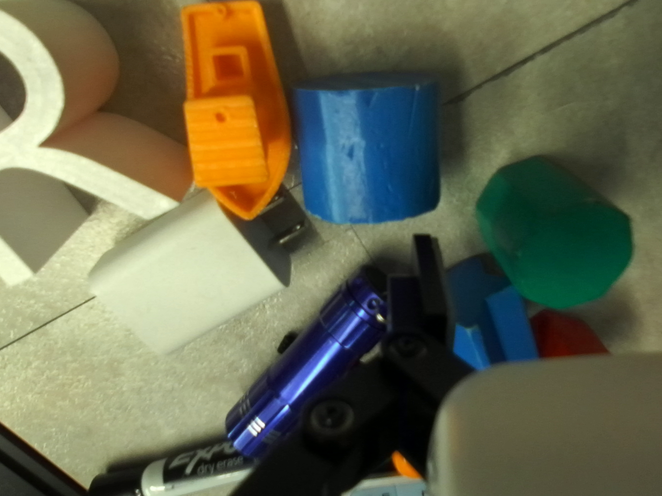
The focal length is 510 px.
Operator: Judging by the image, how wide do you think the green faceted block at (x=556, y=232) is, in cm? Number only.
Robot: 5.2
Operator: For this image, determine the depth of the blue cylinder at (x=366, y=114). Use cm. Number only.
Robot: 14.0
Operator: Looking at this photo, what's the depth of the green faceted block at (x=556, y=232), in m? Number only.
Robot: 0.151
